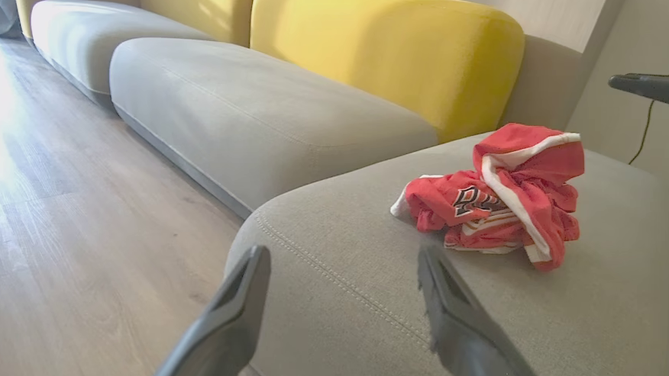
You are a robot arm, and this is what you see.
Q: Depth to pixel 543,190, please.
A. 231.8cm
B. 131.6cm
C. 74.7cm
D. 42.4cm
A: D
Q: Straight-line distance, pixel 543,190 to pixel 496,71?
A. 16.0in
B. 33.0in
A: B
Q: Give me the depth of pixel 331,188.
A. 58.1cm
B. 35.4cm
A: A
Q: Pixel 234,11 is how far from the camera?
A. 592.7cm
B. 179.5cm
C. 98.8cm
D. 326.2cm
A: B
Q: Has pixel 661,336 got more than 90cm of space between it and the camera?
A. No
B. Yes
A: A
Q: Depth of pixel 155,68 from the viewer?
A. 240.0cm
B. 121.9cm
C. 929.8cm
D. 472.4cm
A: B
